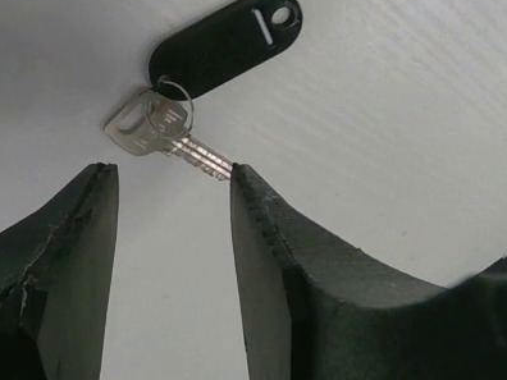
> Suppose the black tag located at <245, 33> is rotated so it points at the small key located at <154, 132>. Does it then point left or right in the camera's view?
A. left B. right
A. left
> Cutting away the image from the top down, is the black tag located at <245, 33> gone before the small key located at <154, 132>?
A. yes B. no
A. yes
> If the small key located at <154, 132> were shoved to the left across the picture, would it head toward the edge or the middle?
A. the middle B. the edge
B. the edge
